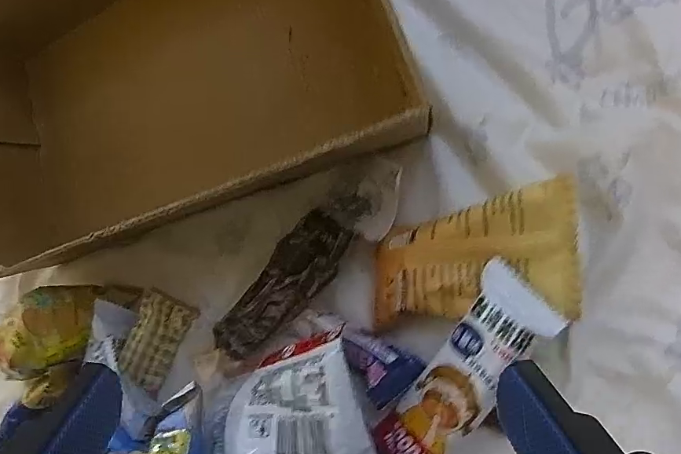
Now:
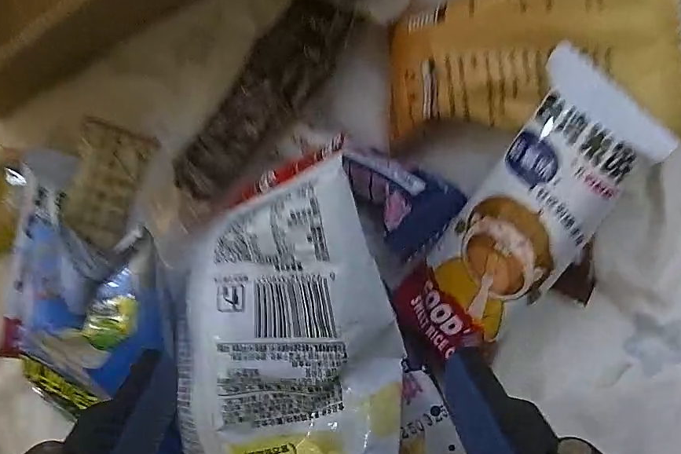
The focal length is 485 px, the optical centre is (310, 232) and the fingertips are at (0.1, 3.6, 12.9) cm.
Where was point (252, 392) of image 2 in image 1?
out of view
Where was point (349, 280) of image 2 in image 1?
[342, 418]
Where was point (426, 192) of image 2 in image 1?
[397, 361]
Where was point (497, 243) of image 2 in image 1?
[442, 396]
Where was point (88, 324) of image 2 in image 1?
[152, 449]
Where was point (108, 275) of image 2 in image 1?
[163, 413]
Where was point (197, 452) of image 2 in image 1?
out of view
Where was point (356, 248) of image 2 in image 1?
[347, 398]
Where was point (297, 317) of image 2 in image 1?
[305, 442]
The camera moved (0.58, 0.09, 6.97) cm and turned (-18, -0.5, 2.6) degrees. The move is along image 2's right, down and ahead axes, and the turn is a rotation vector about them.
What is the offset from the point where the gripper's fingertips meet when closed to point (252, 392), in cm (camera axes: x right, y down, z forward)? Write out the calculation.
Match in image 1: out of view, so can't triangulate
Estimated depth ≈ 13.4 cm
Right of the camera ≈ -1.7 cm
Down from the camera ≈ 4.6 cm
From the fingertips = (right, down, depth) − fingertips = (-1.7, 4.6, 13.4) − (0.1, 3.6, 12.9) = (-1.8, 1.0, 0.5) cm
Would the fingertips close on that exact spot? maybe
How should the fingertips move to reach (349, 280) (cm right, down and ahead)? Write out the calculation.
Match in image 1: (342, 418)
Lens distortion: too large to triangulate
Estimated depth ≈ 12.3 cm
Right of the camera = (x − centre x) × depth / focal length = (349 − 310) × 12.3 / 485 = 1.0 cm
Down from the camera = (y − centre y) × depth / focal length = (280 − 232) × 12.3 / 485 = 1.2 cm
From the fingertips = (right, down, depth) − fingertips = (1.0, 1.2, 12.3) − (0.1, 3.6, 12.9) = (0.9, -2.4, -0.6) cm
Would the fingertips close on that exact spot? no
